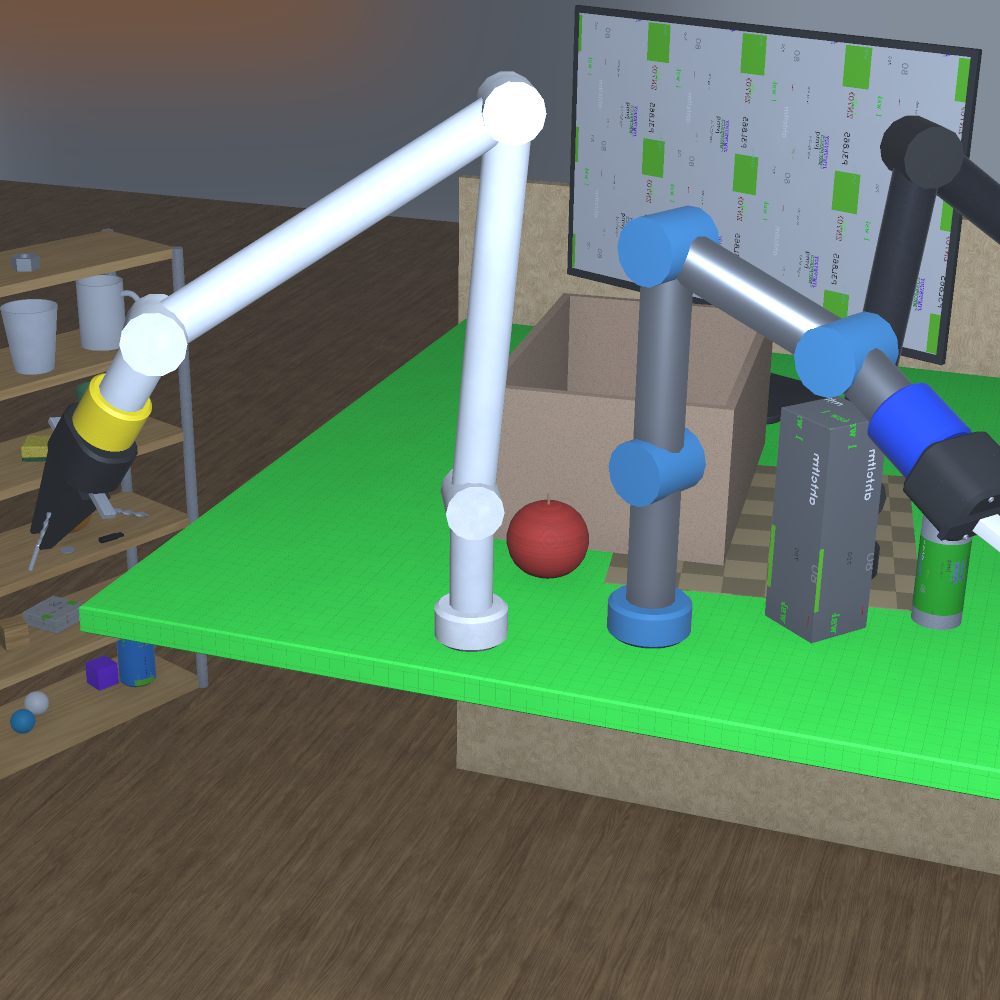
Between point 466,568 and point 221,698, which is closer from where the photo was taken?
point 466,568

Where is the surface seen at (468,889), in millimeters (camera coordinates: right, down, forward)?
(-48, 593, 2571)

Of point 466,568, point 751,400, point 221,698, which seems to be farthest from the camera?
point 221,698

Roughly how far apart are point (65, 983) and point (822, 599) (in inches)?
52.31

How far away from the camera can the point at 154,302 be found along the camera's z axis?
135.4 cm

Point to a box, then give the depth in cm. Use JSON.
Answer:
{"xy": [823, 520], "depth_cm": 154.0}

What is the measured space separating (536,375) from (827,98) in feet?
1.663

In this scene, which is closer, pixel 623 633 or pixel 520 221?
pixel 520 221

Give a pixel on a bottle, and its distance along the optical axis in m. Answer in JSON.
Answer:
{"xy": [940, 580], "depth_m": 1.599}

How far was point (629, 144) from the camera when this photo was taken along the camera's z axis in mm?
2277

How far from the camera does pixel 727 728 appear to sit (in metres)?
1.453

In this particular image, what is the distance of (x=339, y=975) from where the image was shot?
93.60 inches

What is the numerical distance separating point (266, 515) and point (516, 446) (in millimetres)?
301

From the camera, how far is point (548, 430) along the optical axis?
174.4 centimetres

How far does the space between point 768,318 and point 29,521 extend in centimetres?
277.2

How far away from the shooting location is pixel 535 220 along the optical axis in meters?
2.495

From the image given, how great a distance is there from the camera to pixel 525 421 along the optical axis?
1747mm

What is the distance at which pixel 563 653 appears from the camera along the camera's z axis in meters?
1.565

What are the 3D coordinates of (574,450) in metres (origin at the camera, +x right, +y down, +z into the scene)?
(0.077, -0.051, 1.745)
